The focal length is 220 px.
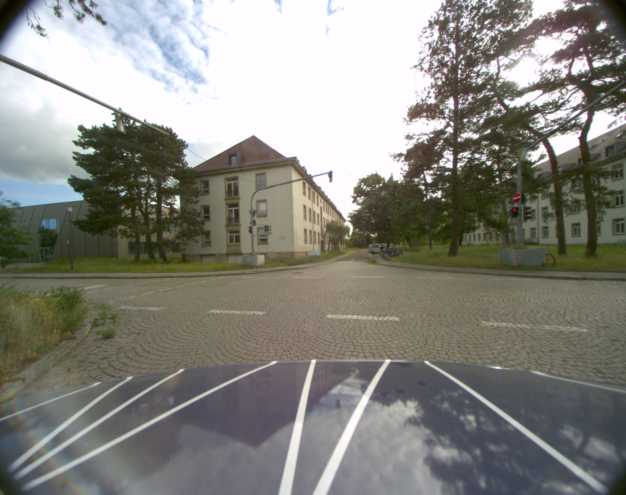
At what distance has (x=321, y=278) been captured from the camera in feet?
37.7

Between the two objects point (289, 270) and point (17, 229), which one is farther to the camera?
point (17, 229)

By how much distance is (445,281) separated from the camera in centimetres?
986

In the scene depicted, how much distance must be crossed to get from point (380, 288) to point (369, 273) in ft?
15.4

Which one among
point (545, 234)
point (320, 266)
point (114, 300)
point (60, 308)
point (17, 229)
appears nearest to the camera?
point (60, 308)

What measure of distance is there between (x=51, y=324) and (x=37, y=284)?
14.3 m

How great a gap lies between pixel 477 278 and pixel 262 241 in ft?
75.9

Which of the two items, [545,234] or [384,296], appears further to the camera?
[545,234]

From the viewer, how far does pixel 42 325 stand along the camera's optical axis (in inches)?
155

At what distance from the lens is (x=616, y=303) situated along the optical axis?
5.72m

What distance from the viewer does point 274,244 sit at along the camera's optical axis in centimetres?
2765

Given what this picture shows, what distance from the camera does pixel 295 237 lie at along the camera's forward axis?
89.5ft

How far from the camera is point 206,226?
2994 cm

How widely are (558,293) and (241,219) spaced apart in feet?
92.2

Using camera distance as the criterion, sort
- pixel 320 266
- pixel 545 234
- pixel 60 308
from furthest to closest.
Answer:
pixel 545 234, pixel 320 266, pixel 60 308

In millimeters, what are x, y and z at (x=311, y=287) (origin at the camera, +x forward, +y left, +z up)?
(9372, 117, -1585)

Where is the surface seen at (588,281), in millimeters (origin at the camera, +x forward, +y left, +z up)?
(9087, -11342, -1310)

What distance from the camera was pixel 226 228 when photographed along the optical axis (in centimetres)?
2921

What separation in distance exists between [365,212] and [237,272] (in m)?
23.6

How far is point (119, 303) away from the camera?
23.9 feet

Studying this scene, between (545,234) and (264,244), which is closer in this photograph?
(264,244)

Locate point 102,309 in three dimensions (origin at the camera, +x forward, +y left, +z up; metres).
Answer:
(6.72, 6.48, -1.81)

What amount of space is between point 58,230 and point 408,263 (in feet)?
177
